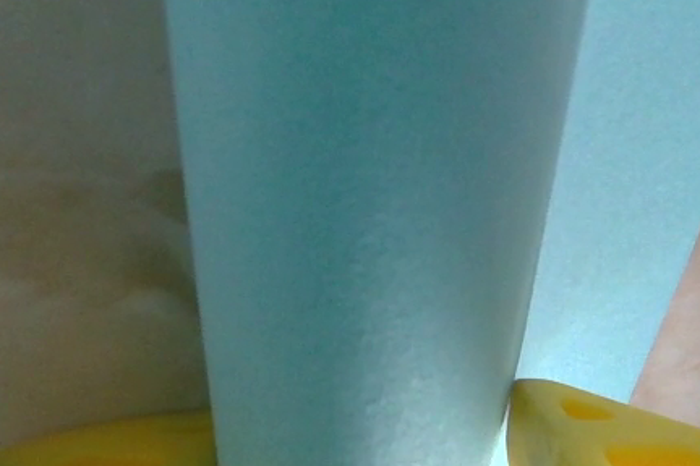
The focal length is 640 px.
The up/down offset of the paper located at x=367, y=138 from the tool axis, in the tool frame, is 5.1 cm up.
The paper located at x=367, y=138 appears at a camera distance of 5.4 cm.
